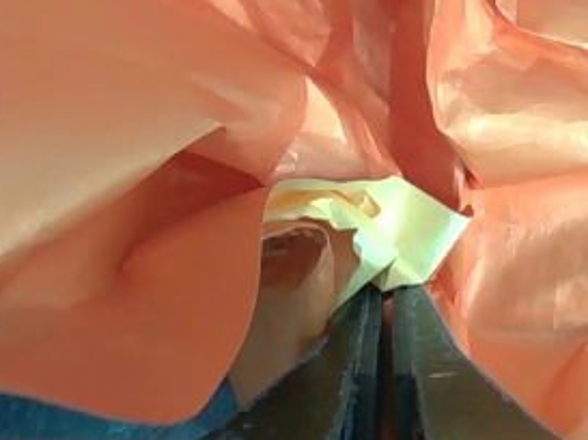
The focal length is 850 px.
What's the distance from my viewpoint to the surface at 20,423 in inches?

5.2

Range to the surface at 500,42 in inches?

5.0

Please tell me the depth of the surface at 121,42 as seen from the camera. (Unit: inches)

3.9

